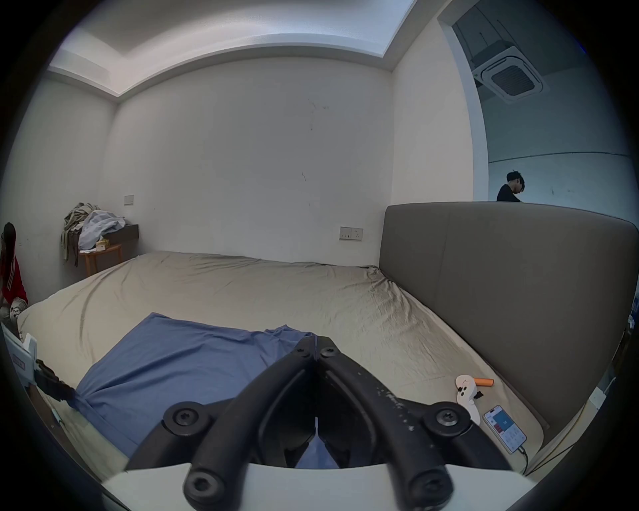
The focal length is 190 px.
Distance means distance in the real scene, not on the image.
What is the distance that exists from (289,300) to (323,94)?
1524 millimetres

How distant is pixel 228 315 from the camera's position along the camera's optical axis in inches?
23.94

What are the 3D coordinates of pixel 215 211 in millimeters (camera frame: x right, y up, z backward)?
(-806, 347, -1295)

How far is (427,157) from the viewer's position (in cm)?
85.7

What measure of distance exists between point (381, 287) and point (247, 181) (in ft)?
3.861

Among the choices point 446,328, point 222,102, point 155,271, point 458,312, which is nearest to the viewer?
point 458,312

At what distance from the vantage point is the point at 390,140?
124.9cm

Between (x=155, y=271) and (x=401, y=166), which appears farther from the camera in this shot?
(x=401, y=166)

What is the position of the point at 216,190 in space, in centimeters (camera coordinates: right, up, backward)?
(-79.1, 50.9, -126.1)

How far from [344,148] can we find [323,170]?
0.239 metres

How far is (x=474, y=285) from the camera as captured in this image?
19.04 inches

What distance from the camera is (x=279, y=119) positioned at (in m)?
1.176

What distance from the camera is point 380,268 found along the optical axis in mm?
1361

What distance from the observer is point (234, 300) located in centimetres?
72.6

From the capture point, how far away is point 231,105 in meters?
1.108

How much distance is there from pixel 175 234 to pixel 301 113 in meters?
1.430

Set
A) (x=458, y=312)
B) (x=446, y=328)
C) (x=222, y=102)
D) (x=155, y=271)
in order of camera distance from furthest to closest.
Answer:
(x=222, y=102) > (x=155, y=271) > (x=446, y=328) > (x=458, y=312)

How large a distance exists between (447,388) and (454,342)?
0.235 m

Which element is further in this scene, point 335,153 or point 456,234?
point 335,153

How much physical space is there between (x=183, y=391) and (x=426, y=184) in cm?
128.1

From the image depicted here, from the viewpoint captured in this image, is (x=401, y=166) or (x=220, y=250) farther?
(x=220, y=250)

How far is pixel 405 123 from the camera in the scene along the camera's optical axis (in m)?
1.046

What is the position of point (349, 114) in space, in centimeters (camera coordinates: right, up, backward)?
(23.2, 110.6, -119.1)
